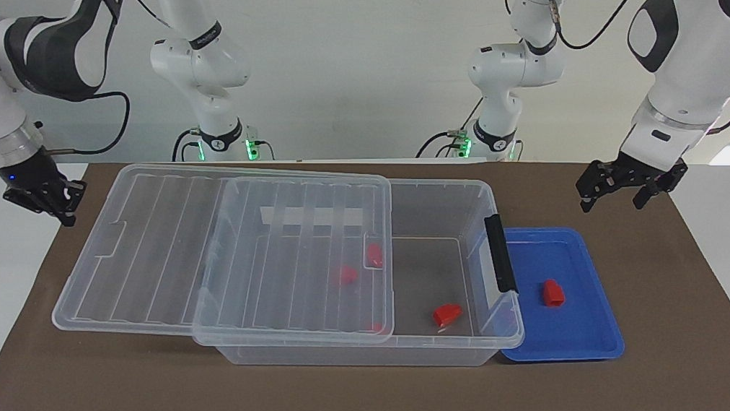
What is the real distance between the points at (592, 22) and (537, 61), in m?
0.715
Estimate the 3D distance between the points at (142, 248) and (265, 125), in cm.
118.1
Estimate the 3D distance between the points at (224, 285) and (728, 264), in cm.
118.1
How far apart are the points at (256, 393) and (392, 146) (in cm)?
142.6
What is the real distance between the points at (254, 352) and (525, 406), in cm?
55.1
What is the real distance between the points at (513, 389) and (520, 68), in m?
0.774
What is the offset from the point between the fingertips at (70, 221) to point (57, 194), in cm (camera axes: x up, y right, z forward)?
3.9, 2.8, -7.5
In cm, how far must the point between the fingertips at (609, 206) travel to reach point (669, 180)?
9.2
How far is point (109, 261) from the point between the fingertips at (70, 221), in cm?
9.7
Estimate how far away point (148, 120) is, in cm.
184.7
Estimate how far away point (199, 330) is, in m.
0.753
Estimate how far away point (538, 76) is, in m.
1.133
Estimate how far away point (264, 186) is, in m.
0.950
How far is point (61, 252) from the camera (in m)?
1.050
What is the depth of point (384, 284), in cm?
81.4
